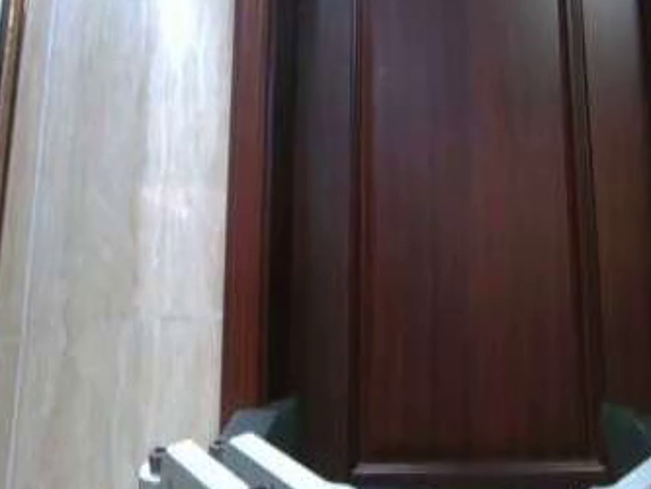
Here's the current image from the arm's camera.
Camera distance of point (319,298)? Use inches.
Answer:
Roughly 46.5 inches.
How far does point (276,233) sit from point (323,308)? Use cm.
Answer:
Roughly 13.4 centimeters.
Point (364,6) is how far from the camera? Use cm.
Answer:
Roughly 124.7 centimeters.
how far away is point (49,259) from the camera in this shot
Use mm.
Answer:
Roughly 1218 millimeters.
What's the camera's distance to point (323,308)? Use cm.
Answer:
Roughly 117.7 centimeters.
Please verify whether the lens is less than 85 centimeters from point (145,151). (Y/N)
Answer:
N.
